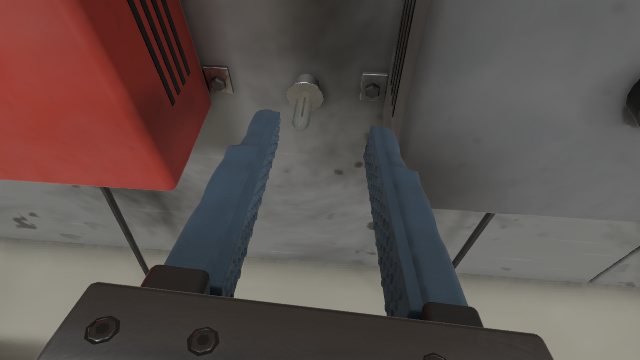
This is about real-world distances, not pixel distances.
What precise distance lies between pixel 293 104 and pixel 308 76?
0.089ft

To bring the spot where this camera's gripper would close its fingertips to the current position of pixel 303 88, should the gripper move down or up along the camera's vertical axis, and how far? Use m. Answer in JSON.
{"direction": "up", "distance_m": 0.055}

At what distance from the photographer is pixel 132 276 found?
596 millimetres

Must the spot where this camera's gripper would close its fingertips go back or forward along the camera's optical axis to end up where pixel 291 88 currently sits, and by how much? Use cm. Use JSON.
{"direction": "forward", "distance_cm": 13.3}

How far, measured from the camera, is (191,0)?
26.9 centimetres

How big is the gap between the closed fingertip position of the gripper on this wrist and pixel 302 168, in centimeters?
24.6

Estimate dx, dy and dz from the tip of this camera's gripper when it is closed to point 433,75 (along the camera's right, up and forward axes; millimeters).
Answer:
(54, 30, 8)

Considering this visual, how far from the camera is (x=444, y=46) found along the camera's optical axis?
162 mm

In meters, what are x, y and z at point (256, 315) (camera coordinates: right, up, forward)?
(-0.011, -0.023, 0.060)

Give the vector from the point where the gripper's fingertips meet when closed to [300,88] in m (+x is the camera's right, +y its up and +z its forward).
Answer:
(-0.018, 0.055, 0.132)

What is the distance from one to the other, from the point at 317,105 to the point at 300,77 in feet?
0.09

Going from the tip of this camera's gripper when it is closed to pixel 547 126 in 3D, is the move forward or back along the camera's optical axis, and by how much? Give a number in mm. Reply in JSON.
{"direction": "forward", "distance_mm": 26}

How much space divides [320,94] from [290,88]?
0.03 meters

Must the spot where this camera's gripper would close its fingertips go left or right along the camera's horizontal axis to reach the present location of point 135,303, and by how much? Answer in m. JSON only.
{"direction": "left", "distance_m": 0.032}

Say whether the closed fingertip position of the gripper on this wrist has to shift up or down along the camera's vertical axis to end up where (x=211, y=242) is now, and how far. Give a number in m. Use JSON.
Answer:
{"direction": "down", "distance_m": 0.036}

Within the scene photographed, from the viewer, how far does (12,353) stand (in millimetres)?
524

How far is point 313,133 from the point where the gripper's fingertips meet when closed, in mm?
202

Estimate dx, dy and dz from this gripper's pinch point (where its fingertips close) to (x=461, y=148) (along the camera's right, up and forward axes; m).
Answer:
(0.082, -0.003, 0.045)

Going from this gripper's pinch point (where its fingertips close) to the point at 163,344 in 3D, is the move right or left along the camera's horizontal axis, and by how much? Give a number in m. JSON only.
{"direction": "left", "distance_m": 0.025}

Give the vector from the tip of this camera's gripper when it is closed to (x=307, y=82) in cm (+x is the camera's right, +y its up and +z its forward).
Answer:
(-1.2, 5.9, 12.7)
